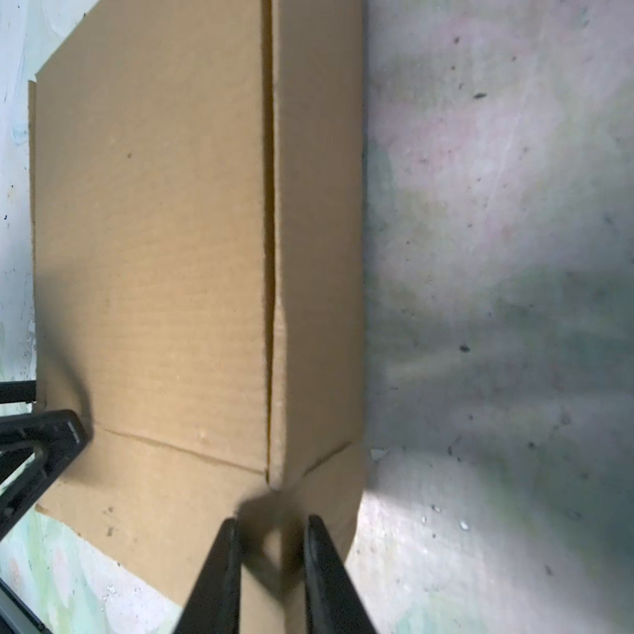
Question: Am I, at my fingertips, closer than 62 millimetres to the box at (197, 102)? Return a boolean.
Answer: false

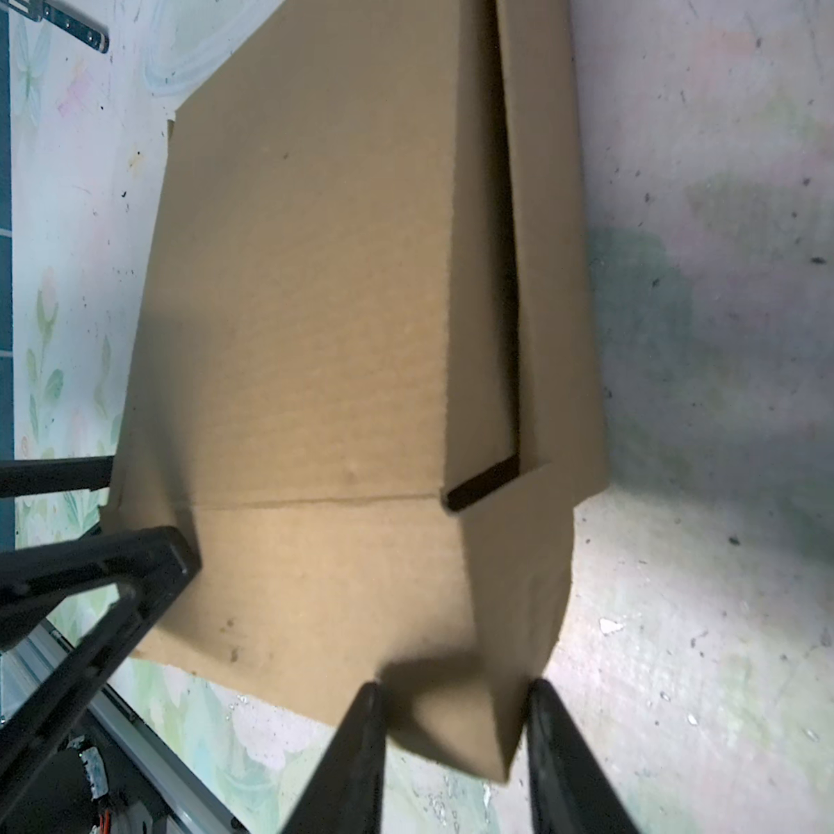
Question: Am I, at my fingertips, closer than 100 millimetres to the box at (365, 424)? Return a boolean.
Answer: true

